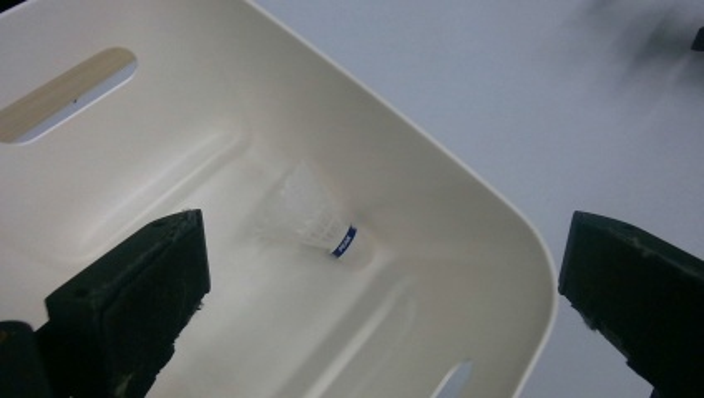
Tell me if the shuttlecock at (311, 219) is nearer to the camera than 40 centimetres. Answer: Yes.
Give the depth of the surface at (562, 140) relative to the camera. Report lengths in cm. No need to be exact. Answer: The camera is 33 centimetres from the surface at (562, 140).
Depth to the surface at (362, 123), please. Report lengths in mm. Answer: About 178 millimetres from the camera.
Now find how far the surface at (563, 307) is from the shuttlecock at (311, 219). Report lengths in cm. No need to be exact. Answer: Looks like 20 centimetres.
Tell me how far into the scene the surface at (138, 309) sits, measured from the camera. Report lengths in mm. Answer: 60 millimetres or so.
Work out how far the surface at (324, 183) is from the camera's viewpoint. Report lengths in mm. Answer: Roughly 261 millimetres from the viewpoint.
